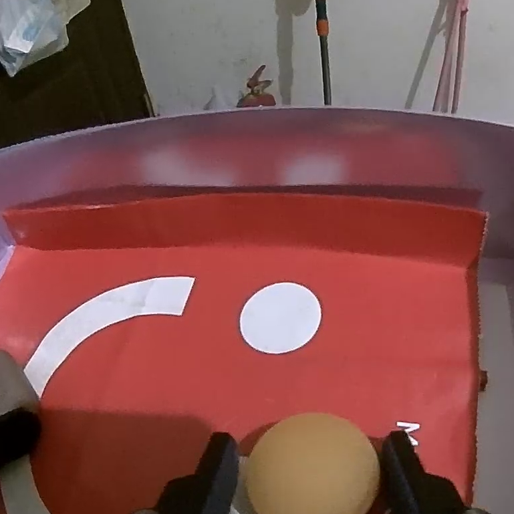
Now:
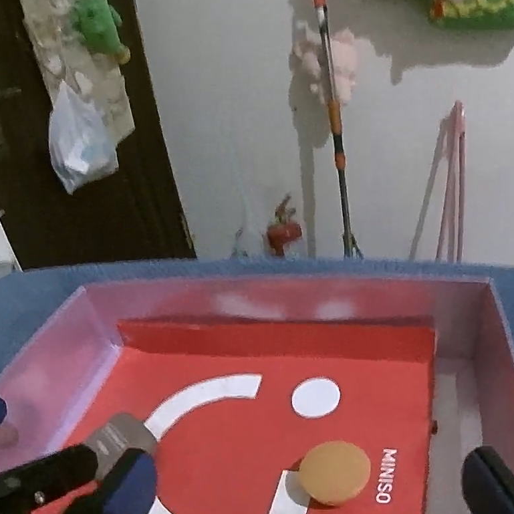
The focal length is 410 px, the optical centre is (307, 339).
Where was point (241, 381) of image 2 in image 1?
[164, 288]
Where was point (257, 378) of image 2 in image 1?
[189, 283]
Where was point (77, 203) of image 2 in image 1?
[25, 90]
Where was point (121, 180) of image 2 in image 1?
[76, 61]
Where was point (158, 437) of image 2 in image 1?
[40, 387]
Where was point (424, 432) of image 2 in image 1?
[466, 388]
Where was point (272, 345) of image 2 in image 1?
[213, 229]
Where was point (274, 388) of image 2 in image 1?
[214, 299]
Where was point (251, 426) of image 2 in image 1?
[176, 365]
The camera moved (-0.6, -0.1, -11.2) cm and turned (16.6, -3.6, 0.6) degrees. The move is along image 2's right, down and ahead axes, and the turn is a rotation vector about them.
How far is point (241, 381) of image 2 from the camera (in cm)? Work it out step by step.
Same point in image 1: (164, 288)
Lens distortion: too large to triangulate
Estimated depth: about 29.1 cm
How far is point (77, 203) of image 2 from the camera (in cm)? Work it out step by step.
Same point in image 1: (25, 90)
Lens distortion: too large to triangulate
Estimated depth: about 100.2 cm
